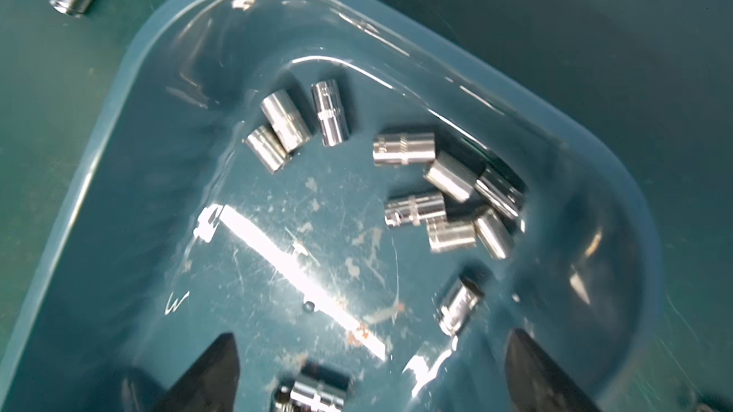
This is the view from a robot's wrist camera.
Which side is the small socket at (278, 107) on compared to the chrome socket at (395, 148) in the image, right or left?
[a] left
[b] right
[a]
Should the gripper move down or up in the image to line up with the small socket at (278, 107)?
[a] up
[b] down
[a]
